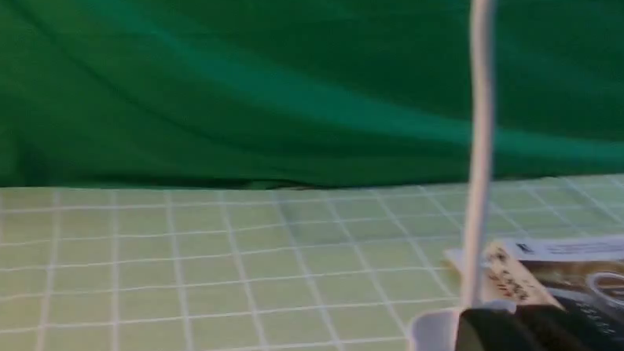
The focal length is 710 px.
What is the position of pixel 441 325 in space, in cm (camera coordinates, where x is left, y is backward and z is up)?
(-6.1, -34.4, -7.1)

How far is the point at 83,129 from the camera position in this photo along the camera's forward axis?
60.7 cm

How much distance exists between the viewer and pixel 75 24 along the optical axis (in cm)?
56.8

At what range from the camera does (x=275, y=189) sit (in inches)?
25.27

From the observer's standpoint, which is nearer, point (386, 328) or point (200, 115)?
point (386, 328)

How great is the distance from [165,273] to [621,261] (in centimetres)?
31.1

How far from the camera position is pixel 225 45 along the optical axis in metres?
0.596

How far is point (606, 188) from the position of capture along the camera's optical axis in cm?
66.2

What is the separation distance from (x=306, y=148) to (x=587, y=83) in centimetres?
25.6

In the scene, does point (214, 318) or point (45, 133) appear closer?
point (214, 318)

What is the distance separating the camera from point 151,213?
595mm

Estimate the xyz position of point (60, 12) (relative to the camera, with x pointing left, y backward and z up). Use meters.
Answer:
(0.204, -0.563, 0.133)

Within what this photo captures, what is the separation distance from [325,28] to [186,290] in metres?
0.252

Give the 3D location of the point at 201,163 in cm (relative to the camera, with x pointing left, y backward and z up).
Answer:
(9.9, -63.3, 1.1)

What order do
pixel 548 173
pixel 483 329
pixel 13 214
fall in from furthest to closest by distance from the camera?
1. pixel 548 173
2. pixel 13 214
3. pixel 483 329

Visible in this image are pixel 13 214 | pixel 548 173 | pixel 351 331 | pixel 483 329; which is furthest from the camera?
pixel 548 173

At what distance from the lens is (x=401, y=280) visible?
20.59 inches

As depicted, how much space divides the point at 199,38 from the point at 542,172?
1.107 ft

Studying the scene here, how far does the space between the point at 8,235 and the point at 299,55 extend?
0.284m

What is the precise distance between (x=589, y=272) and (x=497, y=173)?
21.1cm

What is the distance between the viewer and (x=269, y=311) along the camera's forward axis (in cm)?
48.5

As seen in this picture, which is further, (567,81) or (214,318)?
(567,81)

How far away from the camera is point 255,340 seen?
1.499 feet
